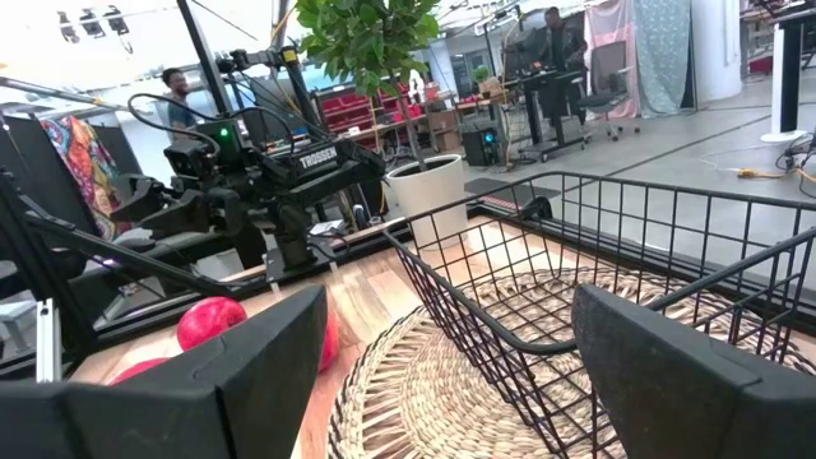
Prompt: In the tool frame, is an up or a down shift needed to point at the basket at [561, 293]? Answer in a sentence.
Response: For pointing at the basket at [561, 293], the required vertical shift in the tool frame is down.

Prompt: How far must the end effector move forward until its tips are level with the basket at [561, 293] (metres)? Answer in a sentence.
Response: Along the gripper's pointing direction, the basket at [561, 293] lies ahead of the fingertips by 0.304 metres.

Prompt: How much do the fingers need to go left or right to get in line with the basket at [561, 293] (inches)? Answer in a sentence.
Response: The left-right offset of the basket at [561, 293] with respect to the end effector is 6.1 inches right.

